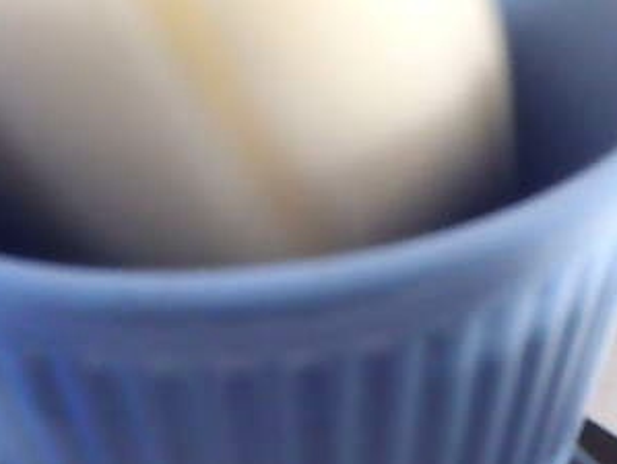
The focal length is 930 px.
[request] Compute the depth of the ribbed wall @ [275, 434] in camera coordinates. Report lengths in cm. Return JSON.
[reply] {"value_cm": 7.1}
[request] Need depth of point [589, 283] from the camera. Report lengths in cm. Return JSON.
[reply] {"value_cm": 7.6}
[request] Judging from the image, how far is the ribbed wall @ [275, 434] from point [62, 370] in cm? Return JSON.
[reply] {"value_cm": 1.7}
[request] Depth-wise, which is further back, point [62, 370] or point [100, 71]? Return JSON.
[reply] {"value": "point [100, 71]"}
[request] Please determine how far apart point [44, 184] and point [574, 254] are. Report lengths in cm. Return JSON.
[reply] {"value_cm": 7.5}
